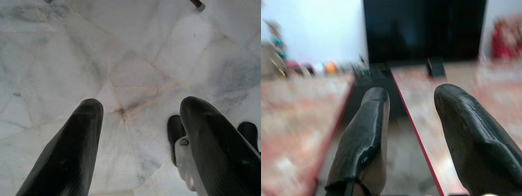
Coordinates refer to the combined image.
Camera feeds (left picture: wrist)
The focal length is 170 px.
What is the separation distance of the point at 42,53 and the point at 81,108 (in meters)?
0.74

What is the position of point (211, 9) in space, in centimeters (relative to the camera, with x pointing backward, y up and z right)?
(-65.5, 34.9, 31.8)

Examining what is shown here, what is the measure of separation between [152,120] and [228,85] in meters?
0.31

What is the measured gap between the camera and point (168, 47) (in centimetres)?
66.2

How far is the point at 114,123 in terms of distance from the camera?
26.07 inches

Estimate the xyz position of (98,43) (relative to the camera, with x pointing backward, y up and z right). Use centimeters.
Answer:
(-67.9, 22.1, -13.2)

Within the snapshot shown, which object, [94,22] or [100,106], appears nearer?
[100,106]

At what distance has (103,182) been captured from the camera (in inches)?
26.07

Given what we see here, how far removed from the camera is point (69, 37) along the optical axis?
691 mm

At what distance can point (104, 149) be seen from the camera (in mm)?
663

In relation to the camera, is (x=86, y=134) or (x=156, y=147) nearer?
(x=86, y=134)

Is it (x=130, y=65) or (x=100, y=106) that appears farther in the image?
(x=130, y=65)

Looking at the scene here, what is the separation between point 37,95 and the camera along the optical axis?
70.1cm

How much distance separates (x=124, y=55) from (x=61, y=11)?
34.5 cm

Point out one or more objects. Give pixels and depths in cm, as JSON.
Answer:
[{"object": "pale marble floor", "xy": [134, 61], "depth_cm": 66.3}]

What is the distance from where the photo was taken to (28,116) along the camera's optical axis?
0.70 m

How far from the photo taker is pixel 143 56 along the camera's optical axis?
2.168 feet

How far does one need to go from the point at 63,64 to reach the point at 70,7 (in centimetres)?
25.4
